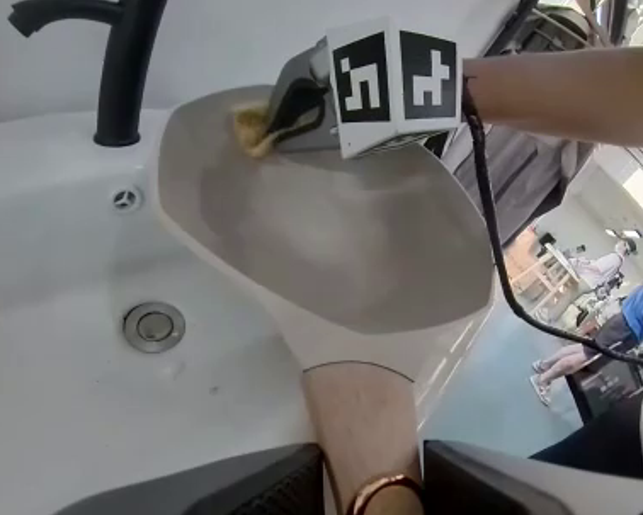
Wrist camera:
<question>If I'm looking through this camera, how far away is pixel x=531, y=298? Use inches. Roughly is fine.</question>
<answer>Close to 105 in.</answer>
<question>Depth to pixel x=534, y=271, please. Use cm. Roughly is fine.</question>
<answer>Maybe 266 cm.</answer>
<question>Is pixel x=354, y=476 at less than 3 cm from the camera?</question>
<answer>No</answer>
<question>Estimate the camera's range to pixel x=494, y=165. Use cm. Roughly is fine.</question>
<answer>About 64 cm from the camera.</answer>
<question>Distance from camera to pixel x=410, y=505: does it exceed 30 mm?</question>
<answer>Yes</answer>
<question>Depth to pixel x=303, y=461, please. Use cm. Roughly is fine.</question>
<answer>Maybe 6 cm.</answer>
